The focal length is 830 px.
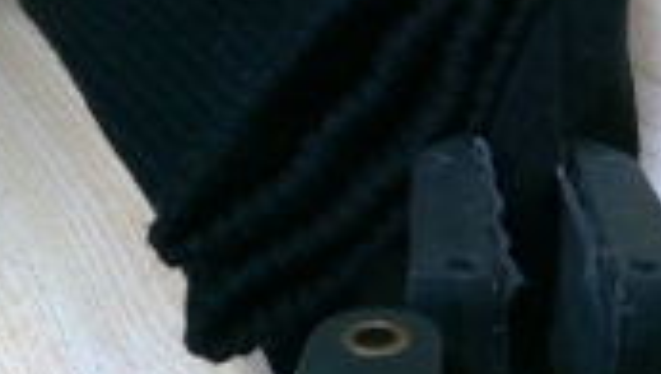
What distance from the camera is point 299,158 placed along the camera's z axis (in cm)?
12.4

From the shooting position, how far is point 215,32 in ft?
0.473

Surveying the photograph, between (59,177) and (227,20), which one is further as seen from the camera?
(59,177)

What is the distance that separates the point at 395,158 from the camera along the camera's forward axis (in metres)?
0.105

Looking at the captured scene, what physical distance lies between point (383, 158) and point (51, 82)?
9.9cm

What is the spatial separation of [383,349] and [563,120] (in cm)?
4.1

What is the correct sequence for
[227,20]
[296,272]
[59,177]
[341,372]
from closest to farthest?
[341,372], [296,272], [227,20], [59,177]

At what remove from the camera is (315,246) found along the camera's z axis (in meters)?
0.109

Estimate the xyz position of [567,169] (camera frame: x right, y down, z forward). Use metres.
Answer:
(0.027, -0.002, 0.091)

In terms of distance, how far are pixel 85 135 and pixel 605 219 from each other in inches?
4.72

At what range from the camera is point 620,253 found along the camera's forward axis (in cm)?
7.3

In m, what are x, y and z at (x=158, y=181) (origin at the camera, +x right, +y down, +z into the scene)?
(-0.029, -0.001, 0.147)

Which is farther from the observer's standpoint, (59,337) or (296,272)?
(59,337)

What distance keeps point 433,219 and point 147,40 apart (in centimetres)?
8.7

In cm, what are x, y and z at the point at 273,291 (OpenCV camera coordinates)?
(-0.7, 1.4, 11.8)

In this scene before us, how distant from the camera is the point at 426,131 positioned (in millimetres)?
103

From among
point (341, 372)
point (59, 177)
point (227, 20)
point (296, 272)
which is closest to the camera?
point (341, 372)

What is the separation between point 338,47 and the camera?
12.4 centimetres

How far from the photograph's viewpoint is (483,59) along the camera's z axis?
0.330 feet

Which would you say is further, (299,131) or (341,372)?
(299,131)

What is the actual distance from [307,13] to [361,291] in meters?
0.050

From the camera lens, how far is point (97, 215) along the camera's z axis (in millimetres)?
164

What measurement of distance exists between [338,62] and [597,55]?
1.61 inches
